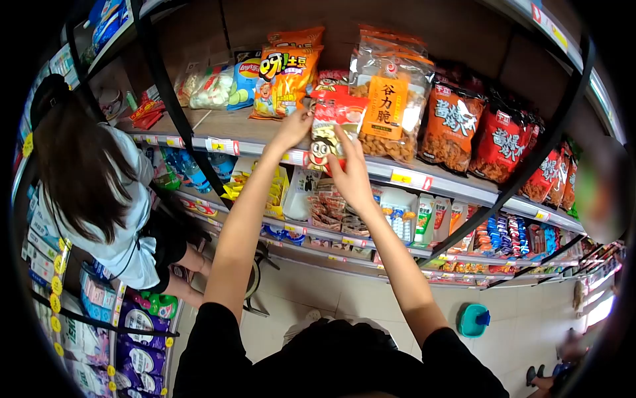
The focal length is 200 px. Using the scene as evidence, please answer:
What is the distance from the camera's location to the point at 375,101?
1.171 feet

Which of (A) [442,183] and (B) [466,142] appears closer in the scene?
(B) [466,142]

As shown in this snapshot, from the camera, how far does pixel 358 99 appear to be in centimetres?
37.2

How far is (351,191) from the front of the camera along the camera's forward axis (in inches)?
12.89

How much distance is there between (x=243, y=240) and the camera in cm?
27.6

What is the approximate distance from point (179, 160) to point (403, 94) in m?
0.949

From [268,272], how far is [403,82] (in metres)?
1.385

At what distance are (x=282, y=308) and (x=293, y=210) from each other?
0.838 m

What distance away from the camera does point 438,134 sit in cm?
35.9

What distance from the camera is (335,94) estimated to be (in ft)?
1.235

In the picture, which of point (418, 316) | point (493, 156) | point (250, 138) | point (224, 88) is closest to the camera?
point (418, 316)

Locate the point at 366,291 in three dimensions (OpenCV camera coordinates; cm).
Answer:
(31.4, 68.2, 131.0)

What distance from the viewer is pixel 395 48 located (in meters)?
0.364

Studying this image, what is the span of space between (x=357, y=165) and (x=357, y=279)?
1.237 metres

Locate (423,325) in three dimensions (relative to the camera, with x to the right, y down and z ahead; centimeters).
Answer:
(16.5, 21.1, 25.1)

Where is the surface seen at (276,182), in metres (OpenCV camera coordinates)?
(-0.160, -0.046, 0.694)

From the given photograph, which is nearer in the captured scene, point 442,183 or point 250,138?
point 442,183

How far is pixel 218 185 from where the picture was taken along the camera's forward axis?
697 millimetres

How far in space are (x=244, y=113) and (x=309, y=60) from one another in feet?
0.831

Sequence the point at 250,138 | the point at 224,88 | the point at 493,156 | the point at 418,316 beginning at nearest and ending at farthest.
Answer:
the point at 418,316 → the point at 493,156 → the point at 250,138 → the point at 224,88

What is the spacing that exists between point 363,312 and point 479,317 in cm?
103.7

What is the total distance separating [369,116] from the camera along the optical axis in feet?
1.197
